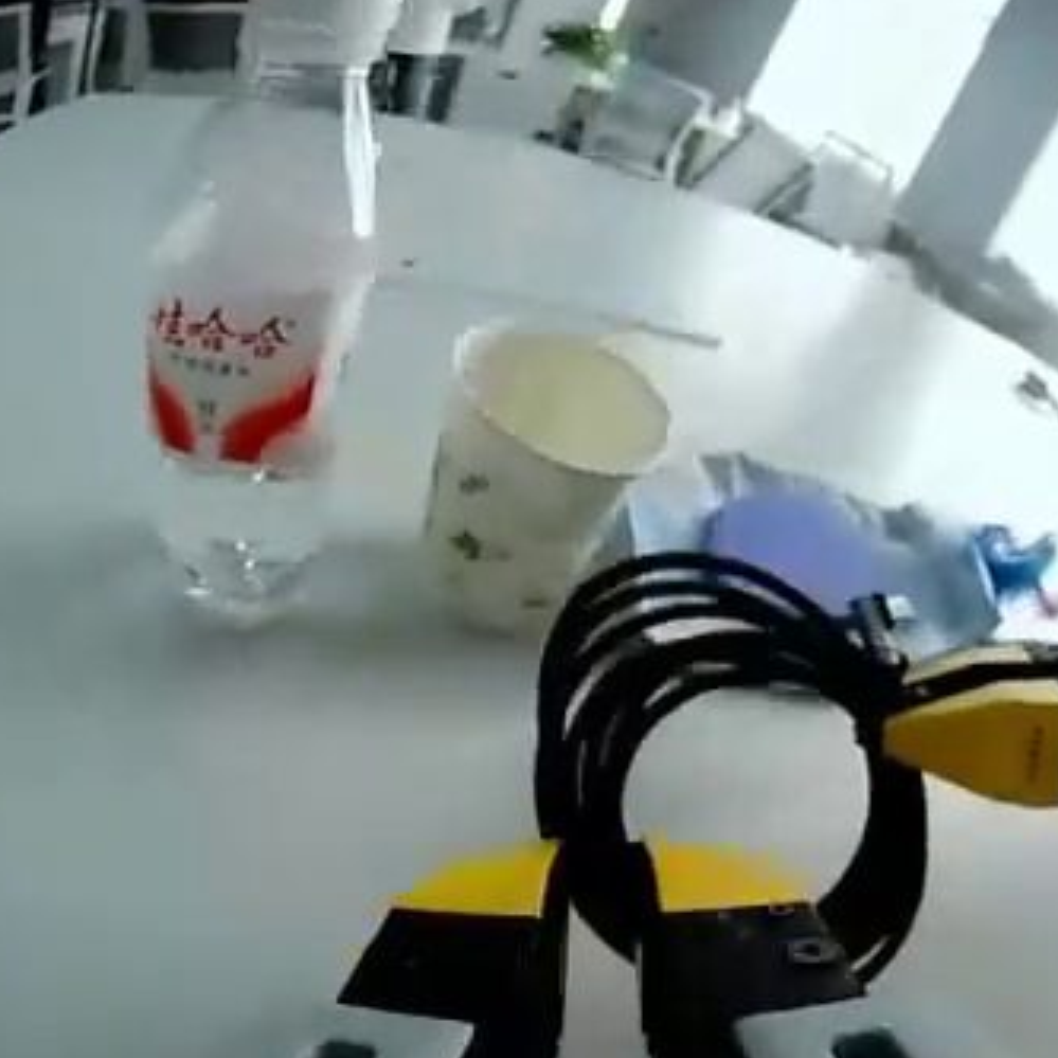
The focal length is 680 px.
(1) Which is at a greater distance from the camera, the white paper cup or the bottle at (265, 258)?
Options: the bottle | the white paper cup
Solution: the white paper cup
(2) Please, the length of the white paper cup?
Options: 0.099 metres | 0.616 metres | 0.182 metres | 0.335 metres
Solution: 0.099 metres
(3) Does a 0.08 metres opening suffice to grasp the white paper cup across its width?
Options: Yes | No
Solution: Yes
